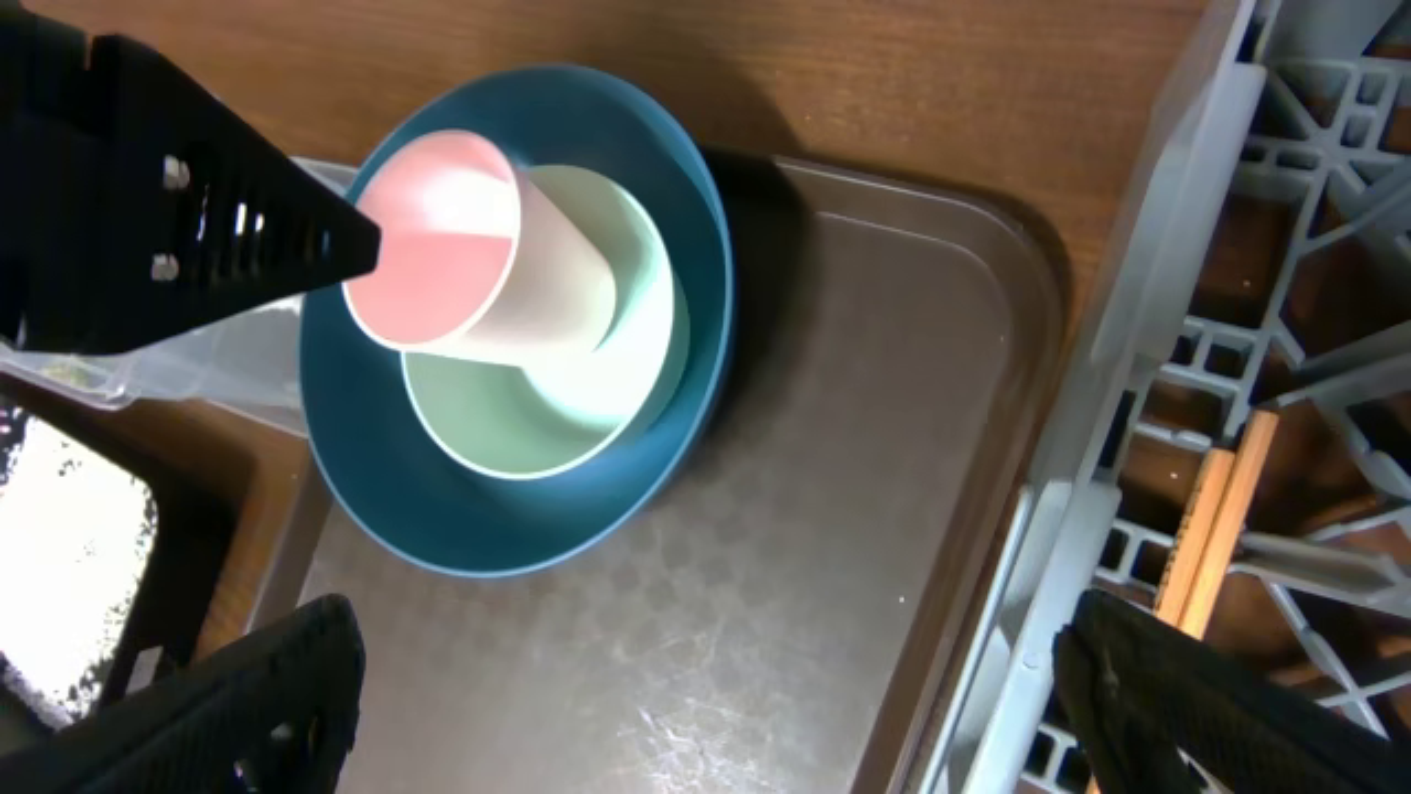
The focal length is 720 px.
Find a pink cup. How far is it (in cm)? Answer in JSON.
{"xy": [488, 287], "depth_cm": 23.4}
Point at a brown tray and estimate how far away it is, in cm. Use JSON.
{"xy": [728, 653], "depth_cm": 27.2}
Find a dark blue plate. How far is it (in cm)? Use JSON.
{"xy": [472, 526], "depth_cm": 29.4}
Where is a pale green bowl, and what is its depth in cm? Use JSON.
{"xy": [521, 422], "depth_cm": 29.6}
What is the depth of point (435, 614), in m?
0.324
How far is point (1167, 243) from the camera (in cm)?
15.2
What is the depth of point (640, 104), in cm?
26.8
